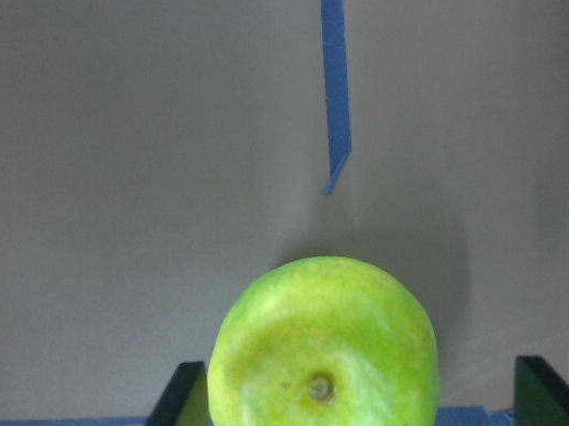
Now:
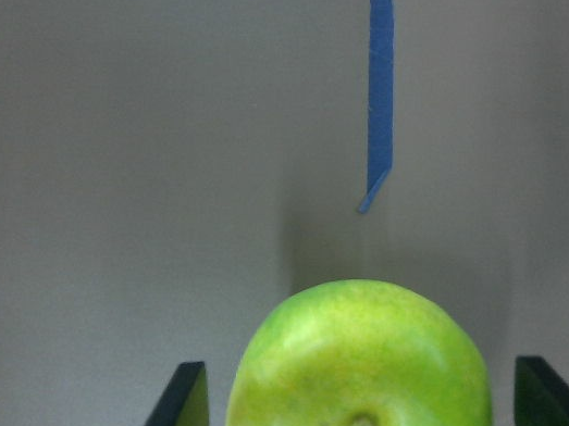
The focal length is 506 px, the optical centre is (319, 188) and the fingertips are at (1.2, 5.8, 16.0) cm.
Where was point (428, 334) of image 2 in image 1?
[371, 301]
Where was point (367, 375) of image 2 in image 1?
[319, 340]
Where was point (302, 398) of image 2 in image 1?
[265, 363]
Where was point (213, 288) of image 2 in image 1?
[200, 272]
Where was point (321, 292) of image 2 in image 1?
[283, 271]
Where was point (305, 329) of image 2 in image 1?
[264, 305]
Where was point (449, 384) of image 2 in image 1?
[390, 342]
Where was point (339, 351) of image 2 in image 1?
[293, 321]
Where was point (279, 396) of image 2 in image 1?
[245, 362]
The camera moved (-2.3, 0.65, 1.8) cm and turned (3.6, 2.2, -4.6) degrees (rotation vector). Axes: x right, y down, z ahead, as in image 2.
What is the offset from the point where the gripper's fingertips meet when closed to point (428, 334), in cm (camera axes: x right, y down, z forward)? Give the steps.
Match in image 1: (371, 301)
Lens distortion: small
Corrected for the turn = (371, 301) rotated by (-3.6, -2.2, 4.6) degrees = (342, 338)
Shift in x = 342 - 428 = -86 px
Pixels from centre = 342 - 319 = 23 px
Depth = (focal length × move right - pixels from centre × move ahead) / shift = (506 × (-2.3) - 23 × 1.8) / (-86) = (-1163.8 - 41.4) / (-86) = -1205.2 / (-86) = 14.0 cm
Right of the camera = (x - centre x) × depth / focal length = (428 - 319) × 14.0 / 506 = 3.0 cm
Down from the camera = (y - centre y) × depth / focal length = (334 - 188) × 14.0 / 506 = 4.0 cm
Offset = (right, down, depth) - fingertips = (3.0, 4.0, 14.0) - (1.2, 5.8, 16.0) = (1.8, -1.8, -2.0) cm
Would closing now pinch that exact spot? no
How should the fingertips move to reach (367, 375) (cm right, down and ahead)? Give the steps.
Match in image 1: (319, 340)
Lens distortion: small
Corrected for the turn = (319, 340) rotated by (-3.6, -2.2, 4.6) degrees = (286, 374)
Shift in x = 286 - 367 = -81 px
Pixels from centre = 286 - 319 = -33 px
Depth = (focal length × move right - pixels from centre × move ahead) / shift = (506 × (-2.3) - (-33) × 1.8) / (-81) = (-1163.8 - (-59.4)) / (-81) = -1104.4 / (-81) = 13.6 cm
Right of the camera = (x - centre x) × depth / focal length = (367 - 319) × 13.6 / 506 = 1.3 cm
Down from the camera = (y - centre y) × depth / focal length = (375 - 188) × 13.6 / 506 = 5.0 cm
Offset = (right, down, depth) - fingertips = (1.3, 5.0, 13.6) - (1.2, 5.8, 16.0) = (0.1, -0.8, -2.4) cm
Would closing now pinch that exact spot? yes
